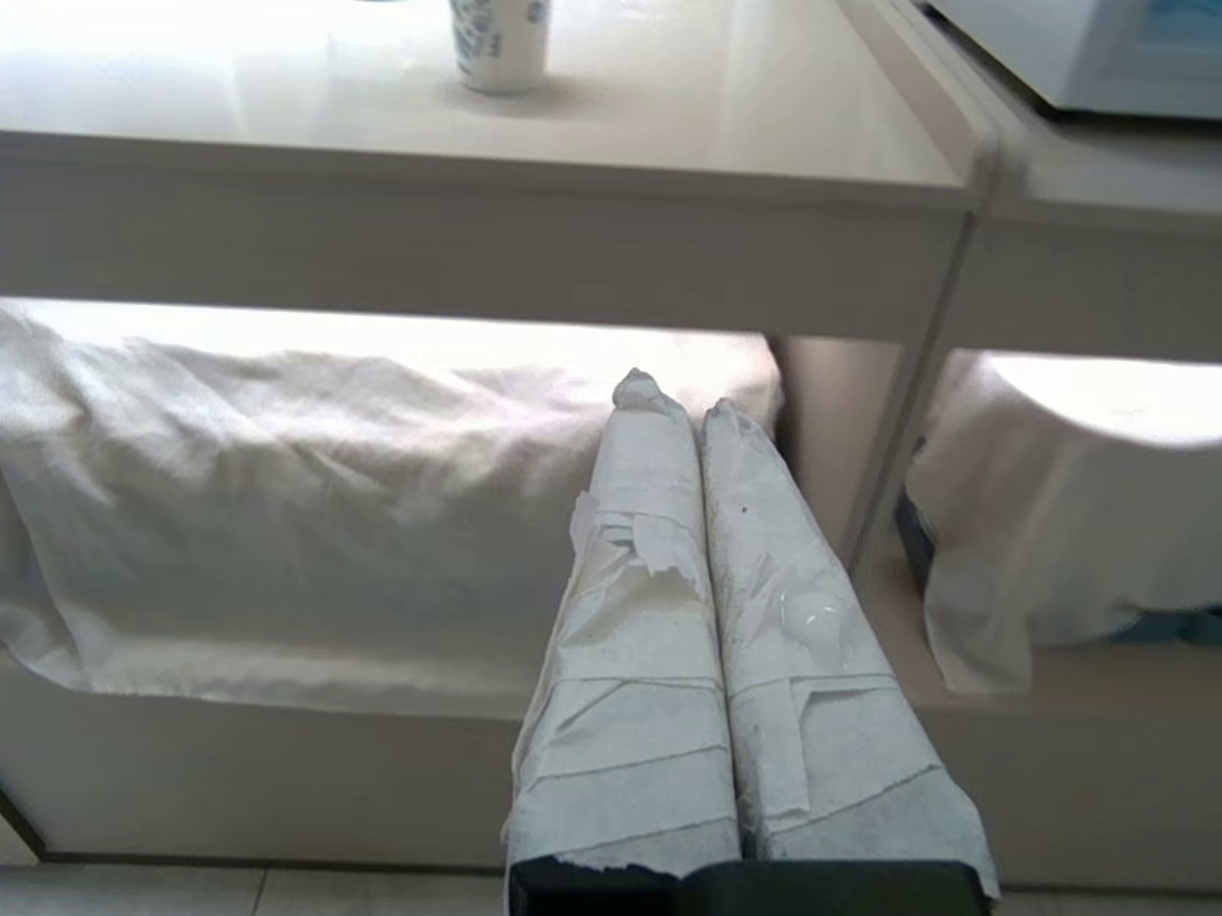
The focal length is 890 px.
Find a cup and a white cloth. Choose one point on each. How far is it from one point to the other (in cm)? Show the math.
Cup: pixel (490, 66), depth ≈ 53.1 cm
White cloth: pixel (285, 481), depth ≈ 78.9 cm
Gap in the image plane ≈ 33.1 cm
Depth gap = 78.9 − 53.1 = 25.8 cm
Straight-line distance = √(gap in the image plane² + depth gap²) = √(33.1² + 25.8²) = 42.0 cm
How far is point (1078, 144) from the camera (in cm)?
53.8
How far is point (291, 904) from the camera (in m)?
1.06
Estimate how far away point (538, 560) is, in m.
0.80
